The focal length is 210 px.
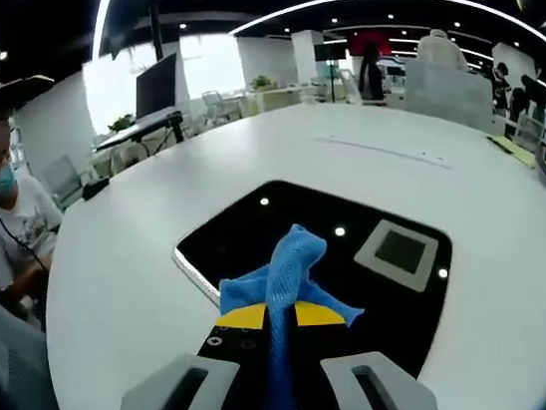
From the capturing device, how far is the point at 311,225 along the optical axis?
0.19 meters

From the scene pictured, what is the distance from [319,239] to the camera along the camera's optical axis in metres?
0.13

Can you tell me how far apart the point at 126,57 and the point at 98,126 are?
157.0cm

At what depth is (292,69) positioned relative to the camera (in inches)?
228.15

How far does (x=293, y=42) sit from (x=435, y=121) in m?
6.39

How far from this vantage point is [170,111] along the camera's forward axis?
0.65 metres

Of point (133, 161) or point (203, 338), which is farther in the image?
point (133, 161)

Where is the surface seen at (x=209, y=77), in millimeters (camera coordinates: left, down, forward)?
(1541, -3169, 4345)

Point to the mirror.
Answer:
(336,234)

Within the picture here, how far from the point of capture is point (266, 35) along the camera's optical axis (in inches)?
189.53

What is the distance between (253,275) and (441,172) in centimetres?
32.5

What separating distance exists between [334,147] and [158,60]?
806 mm

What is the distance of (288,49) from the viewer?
5470 millimetres

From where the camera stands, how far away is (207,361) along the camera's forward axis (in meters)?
0.05

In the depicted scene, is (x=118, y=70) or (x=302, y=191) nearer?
(x=302, y=191)

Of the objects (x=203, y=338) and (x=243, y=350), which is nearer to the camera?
(x=243, y=350)

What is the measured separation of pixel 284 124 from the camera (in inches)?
24.37

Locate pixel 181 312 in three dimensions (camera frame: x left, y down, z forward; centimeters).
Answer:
(7.0, 8.2, 13.5)
